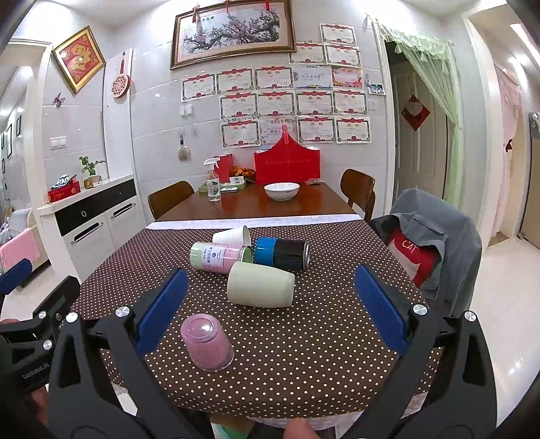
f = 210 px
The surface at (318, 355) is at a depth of 9.3 inches.
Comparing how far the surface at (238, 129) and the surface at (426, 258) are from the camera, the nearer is the surface at (426, 258).
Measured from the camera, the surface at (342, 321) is 11.5 inches away.
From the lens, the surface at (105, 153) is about 56.6 inches away.
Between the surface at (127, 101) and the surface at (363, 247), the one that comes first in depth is the surface at (363, 247).
